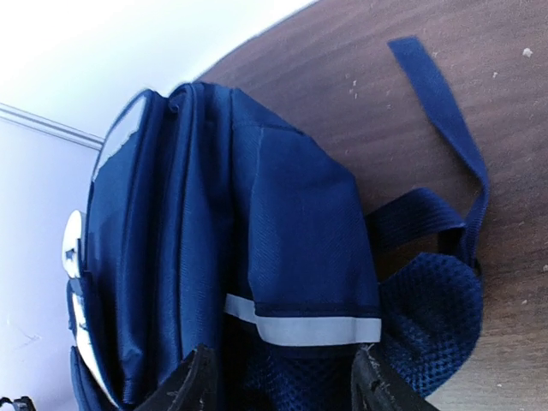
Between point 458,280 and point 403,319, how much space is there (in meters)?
0.028

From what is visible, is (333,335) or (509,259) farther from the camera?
(509,259)

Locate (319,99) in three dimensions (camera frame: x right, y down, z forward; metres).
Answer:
(0.036, -0.089, 0.236)

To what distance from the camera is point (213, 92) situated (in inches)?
5.74

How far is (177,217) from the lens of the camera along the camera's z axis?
0.115 metres

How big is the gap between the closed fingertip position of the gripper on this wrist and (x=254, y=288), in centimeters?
2.7

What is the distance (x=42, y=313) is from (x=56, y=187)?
310mm

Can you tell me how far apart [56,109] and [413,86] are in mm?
715

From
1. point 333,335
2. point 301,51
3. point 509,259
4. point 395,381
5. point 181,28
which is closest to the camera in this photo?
point 395,381

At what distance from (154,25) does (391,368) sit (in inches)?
17.81

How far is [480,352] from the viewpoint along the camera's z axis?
117 millimetres

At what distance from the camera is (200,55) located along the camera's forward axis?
0.399 m

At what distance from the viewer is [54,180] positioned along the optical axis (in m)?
0.570

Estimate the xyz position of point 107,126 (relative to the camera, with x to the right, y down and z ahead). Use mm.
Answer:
(-415, -188, 606)

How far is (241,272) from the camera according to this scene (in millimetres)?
112

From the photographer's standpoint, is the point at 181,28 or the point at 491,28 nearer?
the point at 491,28

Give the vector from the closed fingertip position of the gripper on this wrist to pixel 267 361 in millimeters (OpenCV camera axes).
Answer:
(-6, 3, 3)

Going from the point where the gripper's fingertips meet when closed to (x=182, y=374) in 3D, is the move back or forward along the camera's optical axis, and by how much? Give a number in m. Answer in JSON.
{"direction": "back", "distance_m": 0.022}

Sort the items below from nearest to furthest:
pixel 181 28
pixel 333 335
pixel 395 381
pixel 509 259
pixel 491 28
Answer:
pixel 395 381
pixel 333 335
pixel 509 259
pixel 491 28
pixel 181 28

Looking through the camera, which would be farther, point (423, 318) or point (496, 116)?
point (496, 116)

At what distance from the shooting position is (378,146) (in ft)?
0.626

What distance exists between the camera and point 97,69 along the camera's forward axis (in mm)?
414

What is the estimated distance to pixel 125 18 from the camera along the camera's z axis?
31.4 cm

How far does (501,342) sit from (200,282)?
0.155 meters

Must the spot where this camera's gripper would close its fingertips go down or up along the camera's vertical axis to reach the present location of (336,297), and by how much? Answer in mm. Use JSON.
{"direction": "up", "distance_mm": 21}

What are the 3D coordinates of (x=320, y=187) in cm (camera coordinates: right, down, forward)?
(1.7, -0.7, 11.9)

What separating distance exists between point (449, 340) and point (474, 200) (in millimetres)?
87
